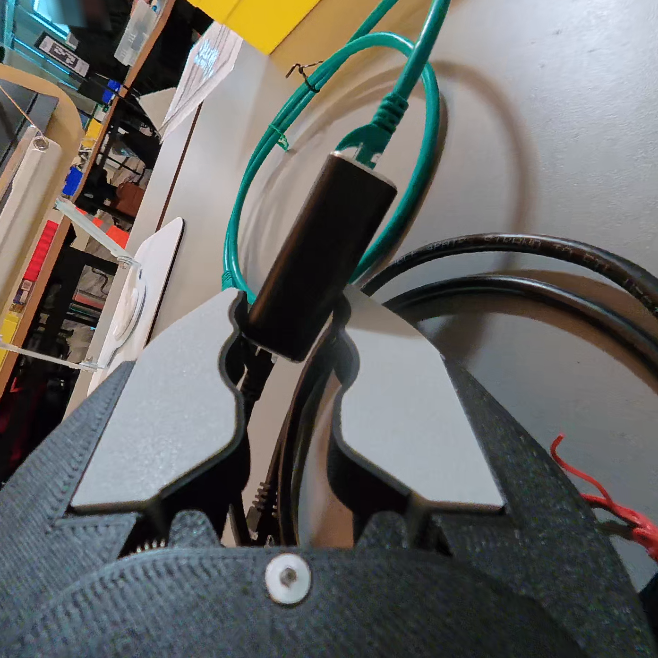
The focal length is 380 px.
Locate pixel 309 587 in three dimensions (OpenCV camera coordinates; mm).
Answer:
(-3, 34, 51)

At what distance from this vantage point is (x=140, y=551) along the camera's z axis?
0.193 feet

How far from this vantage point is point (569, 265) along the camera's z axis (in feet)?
0.390

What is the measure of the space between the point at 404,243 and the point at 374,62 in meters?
0.140

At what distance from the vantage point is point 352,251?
0.106 metres

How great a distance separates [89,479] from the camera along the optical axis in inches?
2.50

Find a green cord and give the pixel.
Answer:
(391, 112)

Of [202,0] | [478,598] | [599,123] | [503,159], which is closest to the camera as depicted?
[478,598]

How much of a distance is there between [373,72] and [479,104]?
0.096 m

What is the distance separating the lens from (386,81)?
0.706 ft

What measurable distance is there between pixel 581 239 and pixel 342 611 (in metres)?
0.118

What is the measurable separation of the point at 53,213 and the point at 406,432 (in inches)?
228.63

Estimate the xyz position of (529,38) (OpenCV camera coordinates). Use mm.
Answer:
(78, -115, 155)

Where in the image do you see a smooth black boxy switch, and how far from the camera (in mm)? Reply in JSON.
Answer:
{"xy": [320, 254], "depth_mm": 106}

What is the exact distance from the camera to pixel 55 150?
310 mm

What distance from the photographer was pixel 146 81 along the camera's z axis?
2209 mm

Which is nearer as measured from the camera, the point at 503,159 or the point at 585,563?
the point at 585,563

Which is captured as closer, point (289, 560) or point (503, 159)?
point (289, 560)

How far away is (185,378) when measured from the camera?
8.5 centimetres
